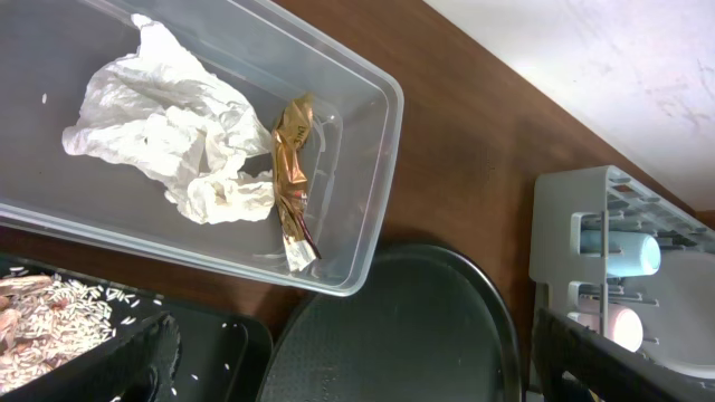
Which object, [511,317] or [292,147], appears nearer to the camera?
[292,147]

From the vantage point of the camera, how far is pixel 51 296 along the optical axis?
0.830 feet

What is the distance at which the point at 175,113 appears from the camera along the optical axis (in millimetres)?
270

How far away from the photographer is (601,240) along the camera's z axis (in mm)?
474

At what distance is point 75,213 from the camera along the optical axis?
0.265m

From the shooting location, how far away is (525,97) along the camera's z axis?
59.2 cm

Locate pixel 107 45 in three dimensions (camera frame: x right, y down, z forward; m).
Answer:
(-0.202, -0.126, 0.289)

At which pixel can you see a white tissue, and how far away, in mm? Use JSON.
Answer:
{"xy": [168, 134], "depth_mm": 266}

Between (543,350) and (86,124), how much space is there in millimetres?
310

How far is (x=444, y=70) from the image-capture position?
0.500 meters

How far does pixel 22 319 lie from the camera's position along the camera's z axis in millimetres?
242

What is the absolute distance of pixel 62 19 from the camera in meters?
0.275

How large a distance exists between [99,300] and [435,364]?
0.343 m

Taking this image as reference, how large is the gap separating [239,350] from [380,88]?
25.8cm

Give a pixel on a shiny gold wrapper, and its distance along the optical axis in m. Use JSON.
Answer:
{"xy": [293, 168], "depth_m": 0.327}

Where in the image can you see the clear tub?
(369, 168)

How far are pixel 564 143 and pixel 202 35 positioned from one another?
1.962 ft

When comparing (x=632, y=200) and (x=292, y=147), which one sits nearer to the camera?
(x=292, y=147)

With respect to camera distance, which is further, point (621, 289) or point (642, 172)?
point (642, 172)

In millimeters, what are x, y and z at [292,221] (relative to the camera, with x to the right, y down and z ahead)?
(-58, 17, 321)
